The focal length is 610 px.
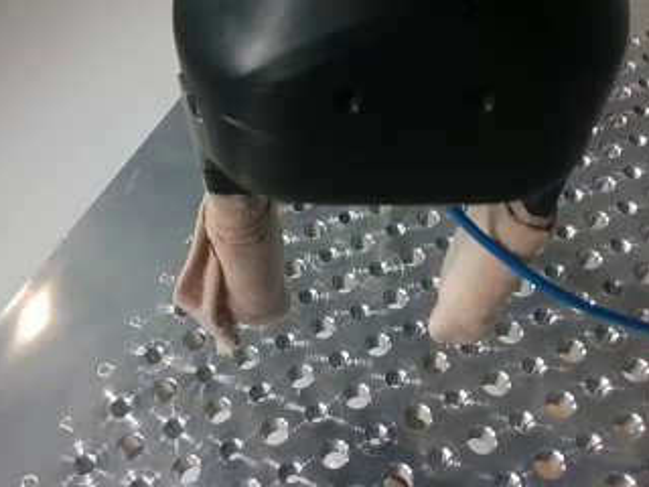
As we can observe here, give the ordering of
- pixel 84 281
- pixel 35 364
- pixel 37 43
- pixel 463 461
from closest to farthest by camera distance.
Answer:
pixel 463 461 < pixel 35 364 < pixel 84 281 < pixel 37 43

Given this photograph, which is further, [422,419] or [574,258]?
[574,258]

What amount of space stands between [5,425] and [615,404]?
0.193m

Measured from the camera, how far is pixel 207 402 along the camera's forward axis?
0.650 ft

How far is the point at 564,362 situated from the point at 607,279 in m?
0.039

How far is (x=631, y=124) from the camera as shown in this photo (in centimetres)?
26.7

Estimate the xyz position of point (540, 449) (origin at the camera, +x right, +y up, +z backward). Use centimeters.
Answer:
(6.5, -6.2, -18.2)

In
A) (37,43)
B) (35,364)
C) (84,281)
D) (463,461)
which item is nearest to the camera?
(463,461)

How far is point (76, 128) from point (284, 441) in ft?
0.609

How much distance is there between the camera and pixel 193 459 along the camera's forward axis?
18.7 centimetres

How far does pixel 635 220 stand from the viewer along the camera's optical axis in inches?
9.23

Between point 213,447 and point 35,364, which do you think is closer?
point 213,447

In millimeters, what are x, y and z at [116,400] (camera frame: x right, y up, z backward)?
(-68, -51, -201)

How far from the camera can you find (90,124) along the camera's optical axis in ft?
0.963

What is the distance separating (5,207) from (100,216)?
4.4 centimetres

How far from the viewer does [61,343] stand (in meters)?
0.215

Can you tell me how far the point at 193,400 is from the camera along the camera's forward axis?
0.199 metres

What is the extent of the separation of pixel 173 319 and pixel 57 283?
0.049 meters

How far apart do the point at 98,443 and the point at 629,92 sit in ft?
0.863

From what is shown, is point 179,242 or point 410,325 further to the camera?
point 179,242

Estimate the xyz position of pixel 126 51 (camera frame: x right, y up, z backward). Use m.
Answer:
(-0.104, 0.101, -0.331)

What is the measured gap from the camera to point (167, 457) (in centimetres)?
18.8

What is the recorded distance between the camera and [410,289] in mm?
221
